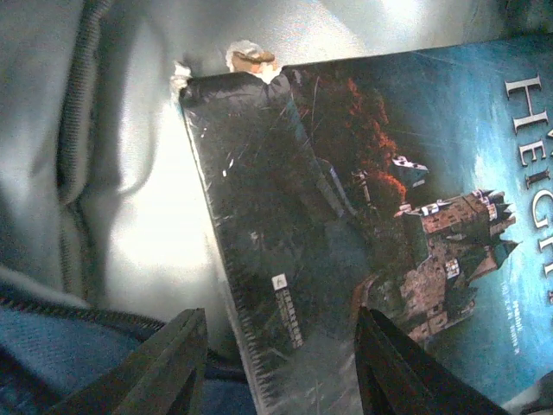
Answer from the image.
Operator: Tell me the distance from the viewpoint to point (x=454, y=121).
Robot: about 0.135 m
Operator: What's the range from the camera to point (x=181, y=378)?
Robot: about 0.079 m
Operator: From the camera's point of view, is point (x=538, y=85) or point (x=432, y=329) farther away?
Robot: point (x=538, y=85)
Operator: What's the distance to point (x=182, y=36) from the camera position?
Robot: about 0.116 m
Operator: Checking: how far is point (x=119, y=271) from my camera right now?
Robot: about 0.117 m
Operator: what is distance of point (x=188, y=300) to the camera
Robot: about 0.125 m
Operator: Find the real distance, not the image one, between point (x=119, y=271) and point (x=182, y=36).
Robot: about 0.084 m
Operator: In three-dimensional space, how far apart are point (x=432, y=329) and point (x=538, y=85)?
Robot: about 0.124 m
